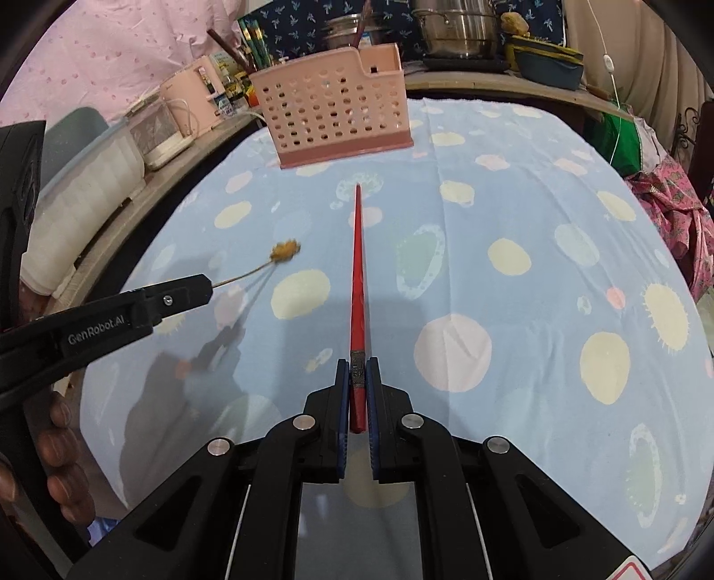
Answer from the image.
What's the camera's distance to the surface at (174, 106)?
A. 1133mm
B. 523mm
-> B.
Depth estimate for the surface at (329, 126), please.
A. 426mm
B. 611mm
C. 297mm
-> C.
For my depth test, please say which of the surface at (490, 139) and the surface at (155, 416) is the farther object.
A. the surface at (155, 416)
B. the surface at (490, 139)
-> B.
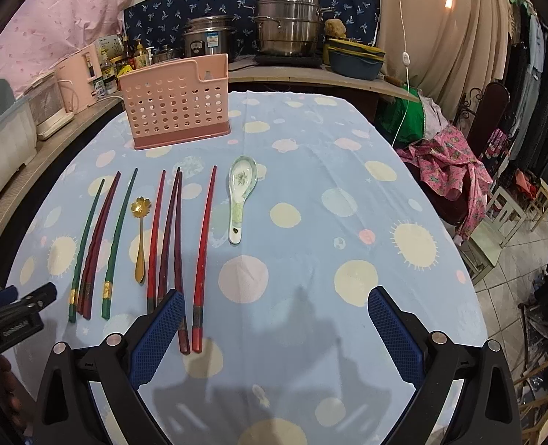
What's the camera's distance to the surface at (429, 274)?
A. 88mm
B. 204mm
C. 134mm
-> B.
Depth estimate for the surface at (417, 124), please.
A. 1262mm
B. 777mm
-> B.
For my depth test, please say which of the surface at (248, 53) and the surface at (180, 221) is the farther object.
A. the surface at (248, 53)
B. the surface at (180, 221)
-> A.
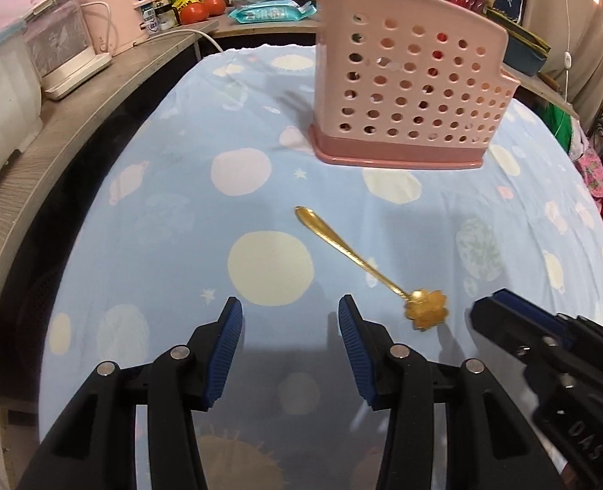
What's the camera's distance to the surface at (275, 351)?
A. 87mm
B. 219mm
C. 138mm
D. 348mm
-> C.
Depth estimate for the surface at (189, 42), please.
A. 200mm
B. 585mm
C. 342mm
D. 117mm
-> C.
